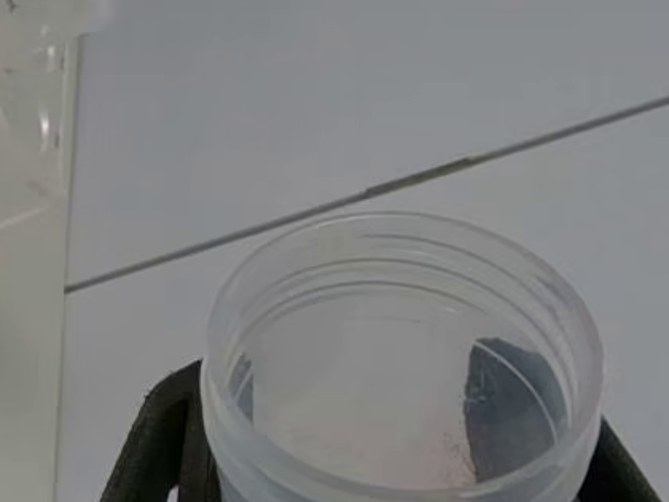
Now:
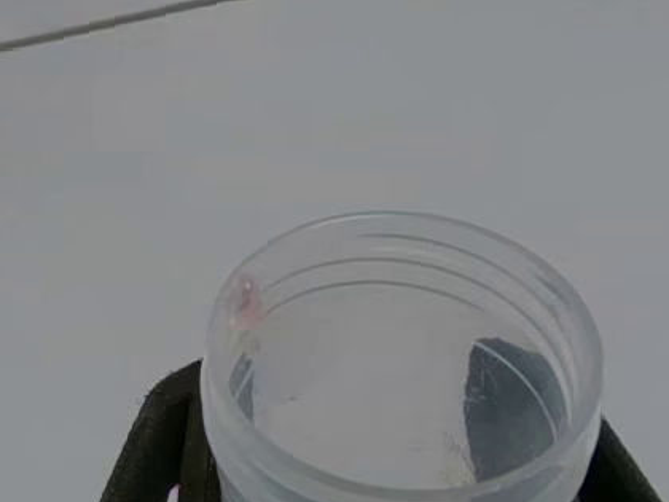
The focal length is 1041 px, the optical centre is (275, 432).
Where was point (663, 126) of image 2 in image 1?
out of view
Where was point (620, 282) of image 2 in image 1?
out of view
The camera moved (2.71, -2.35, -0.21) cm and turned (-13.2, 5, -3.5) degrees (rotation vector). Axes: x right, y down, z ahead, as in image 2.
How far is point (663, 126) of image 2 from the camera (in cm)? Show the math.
Same point in image 1: out of view, so can't triangulate
Depth ≈ 33.6 cm
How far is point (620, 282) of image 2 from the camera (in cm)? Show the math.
Same point in image 1: out of view, so can't triangulate
Depth ≈ 33.1 cm
